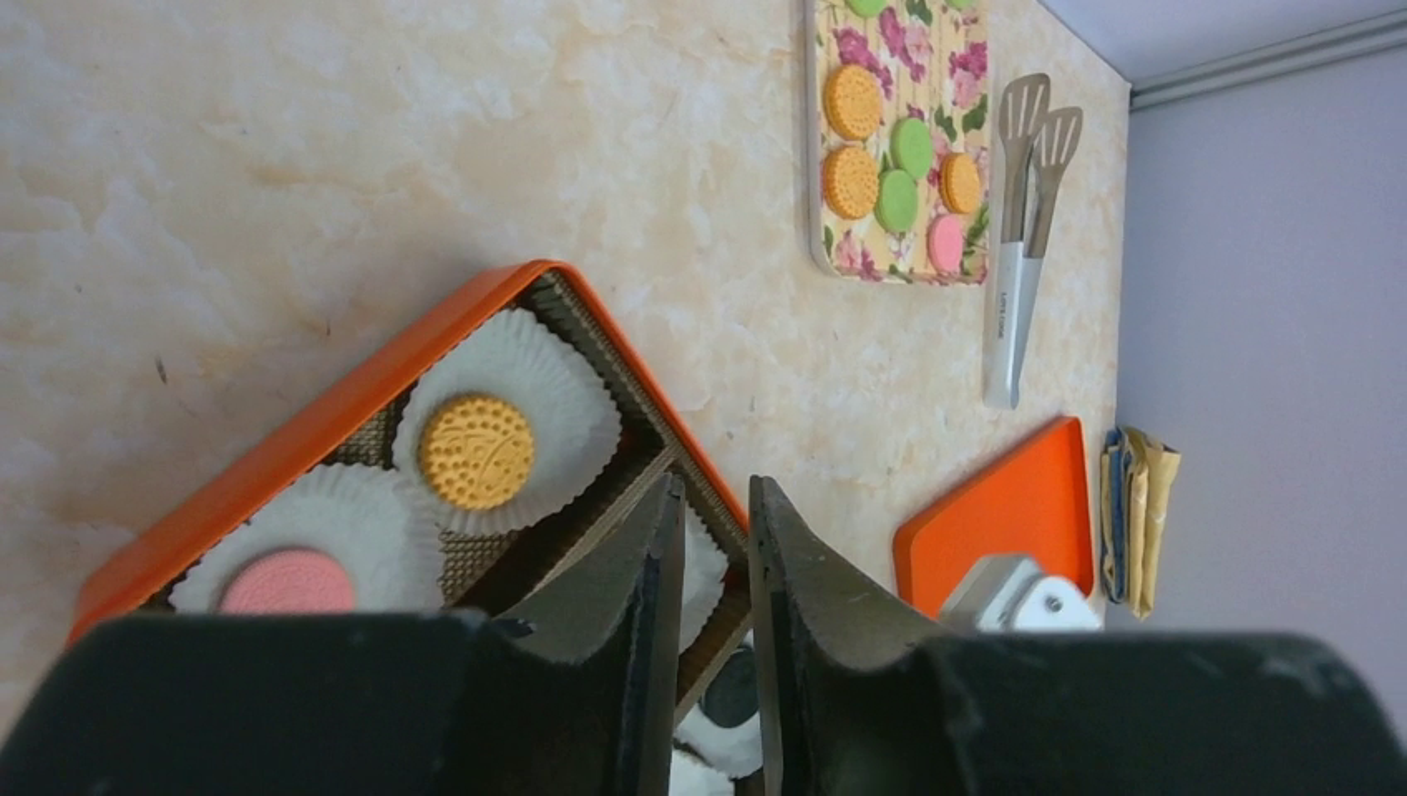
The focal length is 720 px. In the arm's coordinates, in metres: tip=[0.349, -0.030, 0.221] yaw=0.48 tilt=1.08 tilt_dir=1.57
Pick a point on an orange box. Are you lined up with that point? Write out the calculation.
Orange box: at (339, 430)
Going straight down, the gripper lands at: (410, 452)
Offset right in the image ≈ -0.034 m
Offset up in the image ≈ 0.010 m
Image right, in the arm's axes = (cos(yaw), sin(yaw)) = (cos(0.48), sin(0.48)) = (0.887, 0.462)
Image up, in the arm's axes = (-sin(yaw), cos(yaw)) = (-0.462, 0.887)
Move = offset right × image right + offset up × image up = -0.034 × (0.887, 0.462) + 0.010 × (-0.462, 0.887) = (-0.035, -0.007) m
Goal = tip + move = (0.349, -0.030) + (-0.035, -0.007) = (0.314, -0.037) m
Distance to move = √((-0.035)² + (-0.007)²) = 0.036 m
Lined up (within 0.02 m)? 0.036 ≥ 0.02, so no
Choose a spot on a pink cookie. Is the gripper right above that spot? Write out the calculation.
Pink cookie: at (296, 581)
Going straight down, the gripper lands at: (410, 452)
Offset right in the image ≈ -0.041 m
Offset up in the image ≈ -0.048 m
Image right, in the arm's axes = (cos(yaw), sin(yaw)) = (cos(0.48), sin(0.48)) = (0.887, 0.462)
Image up, in the arm's axes = (-sin(yaw), cos(yaw)) = (-0.462, 0.887)
Move = offset right × image right + offset up × image up = -0.041 × (0.887, 0.462) + (-0.048) × (-0.462, 0.887) = (-0.014, -0.062) m
Goal = tip + move = (0.349, -0.030) + (-0.014, -0.062) = (0.335, -0.092) m
Distance to move = √((-0.014)² + (-0.062)²) = 0.064 m
Lined up (within 0.02 m)? 0.064 ≥ 0.02, so no
